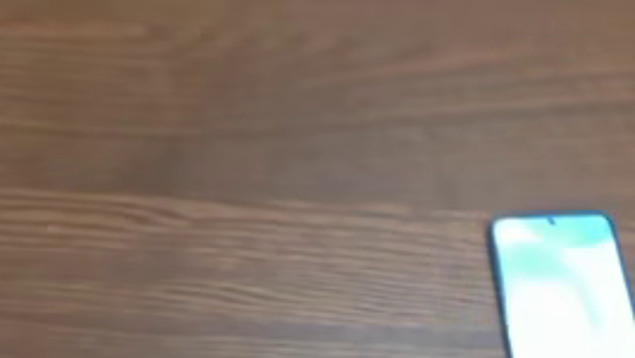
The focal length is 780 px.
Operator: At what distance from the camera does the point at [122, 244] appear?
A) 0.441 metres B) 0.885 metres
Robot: A
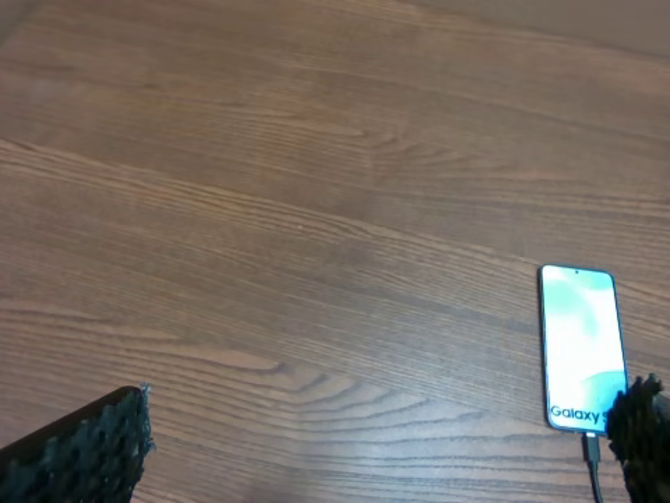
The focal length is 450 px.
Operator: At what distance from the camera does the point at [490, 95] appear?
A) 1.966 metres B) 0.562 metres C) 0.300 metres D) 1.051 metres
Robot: B
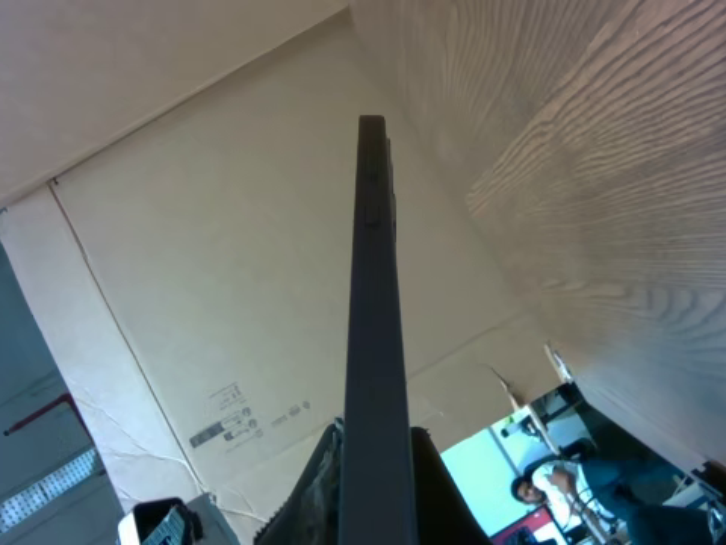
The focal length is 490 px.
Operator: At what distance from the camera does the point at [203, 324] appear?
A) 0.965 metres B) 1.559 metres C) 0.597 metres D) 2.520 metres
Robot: A
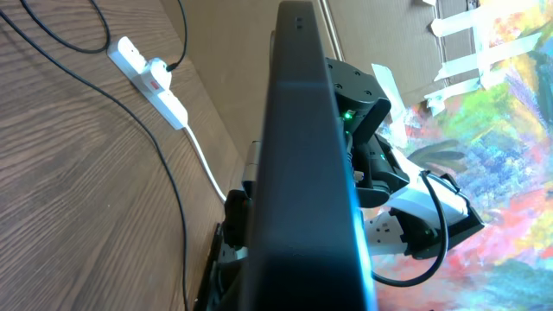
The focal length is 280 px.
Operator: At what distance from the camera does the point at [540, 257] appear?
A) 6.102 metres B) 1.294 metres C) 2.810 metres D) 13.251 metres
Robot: B
